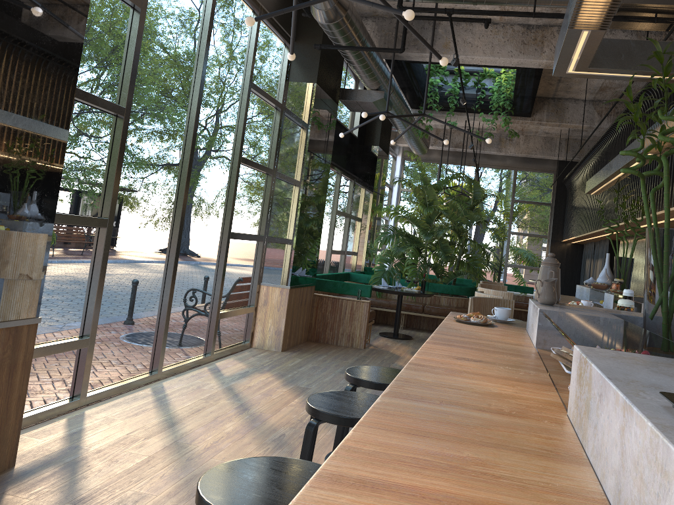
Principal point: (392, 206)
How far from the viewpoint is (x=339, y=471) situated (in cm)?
80

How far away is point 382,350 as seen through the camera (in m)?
7.82

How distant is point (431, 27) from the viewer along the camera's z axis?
775cm

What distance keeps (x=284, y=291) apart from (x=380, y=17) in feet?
12.6

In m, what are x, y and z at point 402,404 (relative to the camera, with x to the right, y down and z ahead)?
(0.02, 0.41, 1.19)

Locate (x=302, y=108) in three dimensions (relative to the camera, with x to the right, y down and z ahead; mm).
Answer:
(-1111, -1201, 7179)

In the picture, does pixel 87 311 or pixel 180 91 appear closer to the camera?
pixel 87 311

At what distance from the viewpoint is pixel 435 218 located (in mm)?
11194

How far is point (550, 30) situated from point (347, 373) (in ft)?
19.3

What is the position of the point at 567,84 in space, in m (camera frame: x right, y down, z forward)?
(2.93, -2.03, 9.79)

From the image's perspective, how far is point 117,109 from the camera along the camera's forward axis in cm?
416

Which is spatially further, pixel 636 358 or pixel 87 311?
pixel 87 311

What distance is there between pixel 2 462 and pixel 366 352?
16.0ft

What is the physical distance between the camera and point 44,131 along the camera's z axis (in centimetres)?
304

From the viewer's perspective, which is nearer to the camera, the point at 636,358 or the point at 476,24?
the point at 636,358

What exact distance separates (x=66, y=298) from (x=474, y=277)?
7.86 metres

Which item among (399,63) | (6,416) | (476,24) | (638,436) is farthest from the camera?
(399,63)

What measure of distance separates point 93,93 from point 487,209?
11774 mm

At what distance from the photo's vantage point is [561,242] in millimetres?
14252

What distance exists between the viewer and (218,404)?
4.56 metres

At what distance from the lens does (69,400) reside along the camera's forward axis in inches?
159

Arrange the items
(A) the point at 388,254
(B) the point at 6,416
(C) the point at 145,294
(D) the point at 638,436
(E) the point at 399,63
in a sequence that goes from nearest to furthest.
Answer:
(D) the point at 638,436 → (B) the point at 6,416 → (C) the point at 145,294 → (E) the point at 399,63 → (A) the point at 388,254

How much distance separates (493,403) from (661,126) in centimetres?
171
